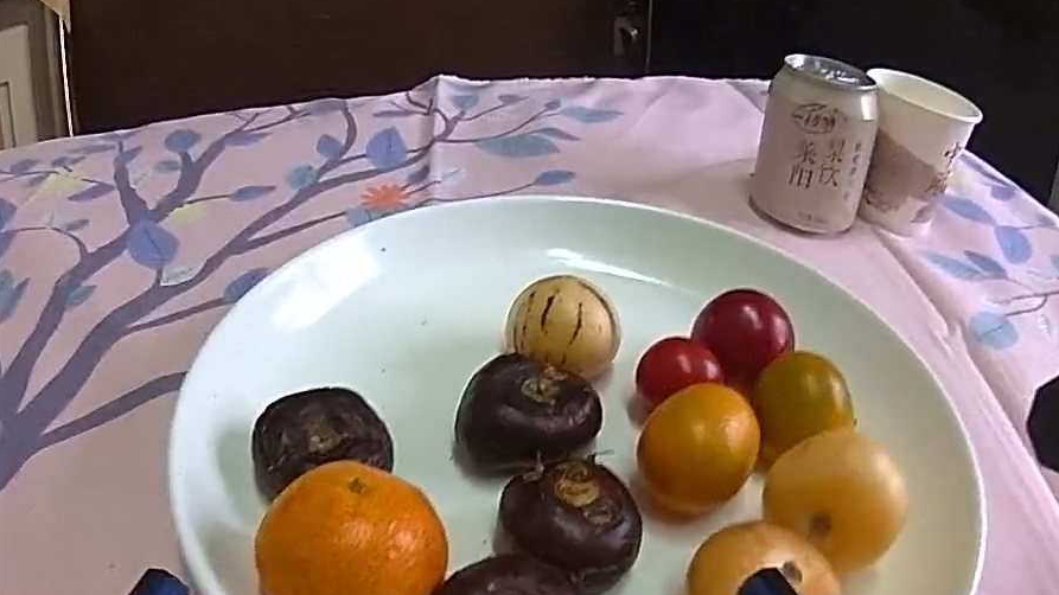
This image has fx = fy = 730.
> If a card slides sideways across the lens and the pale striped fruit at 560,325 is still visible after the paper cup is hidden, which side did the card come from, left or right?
Right
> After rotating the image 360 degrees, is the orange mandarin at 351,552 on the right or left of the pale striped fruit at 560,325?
Left
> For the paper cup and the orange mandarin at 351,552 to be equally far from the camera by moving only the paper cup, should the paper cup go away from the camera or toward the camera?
Toward the camera
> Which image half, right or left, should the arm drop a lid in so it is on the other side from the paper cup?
Left
